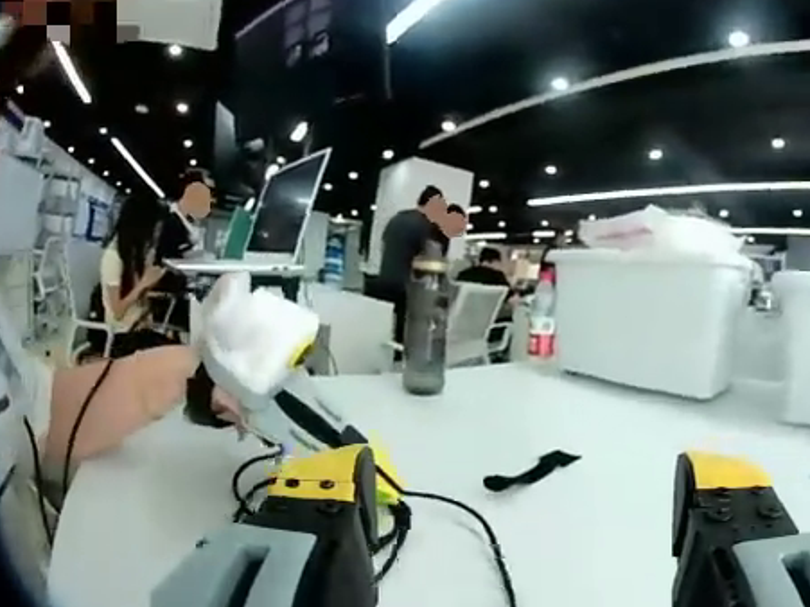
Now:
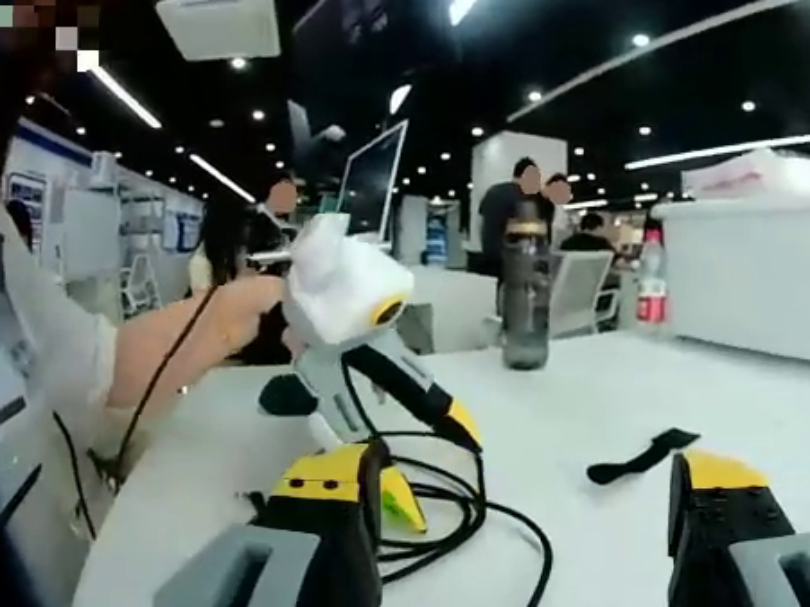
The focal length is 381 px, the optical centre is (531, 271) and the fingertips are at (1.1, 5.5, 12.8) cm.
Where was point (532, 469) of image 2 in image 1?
[436, 476]
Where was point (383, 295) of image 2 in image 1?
[297, 344]
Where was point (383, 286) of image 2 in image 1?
[297, 336]
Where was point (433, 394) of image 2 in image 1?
[348, 434]
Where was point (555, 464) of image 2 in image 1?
[456, 475]
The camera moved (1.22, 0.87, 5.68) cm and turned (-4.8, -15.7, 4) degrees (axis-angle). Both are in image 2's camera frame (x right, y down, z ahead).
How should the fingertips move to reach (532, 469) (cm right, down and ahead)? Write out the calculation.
Match in image 1: (436, 476)
Lens distortion: too large to triangulate
Depth by eye ≈ 28.0 cm
Right of the camera ≈ 0.0 cm
Down from the camera ≈ 16.1 cm
Offset = (right, down, depth) − fingertips = (0.0, 16.1, 28.0) − (1.1, 5.5, 12.8) = (-1.1, 10.6, 15.2) cm
Is that point where the fingertips would close? no
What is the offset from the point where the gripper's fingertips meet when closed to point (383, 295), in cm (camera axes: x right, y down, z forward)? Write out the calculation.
Match in image 1: (297, 344)
Lens distortion: too large to triangulate
Depth by eye ≈ 22.3 cm
Right of the camera ≈ -9.2 cm
Down from the camera ≈ 1.5 cm
Offset = (right, down, depth) − fingertips = (-9.2, 1.5, 22.3) − (1.1, 5.5, 12.8) = (-10.3, -4.0, 9.5) cm
Is that point where the fingertips would close? no
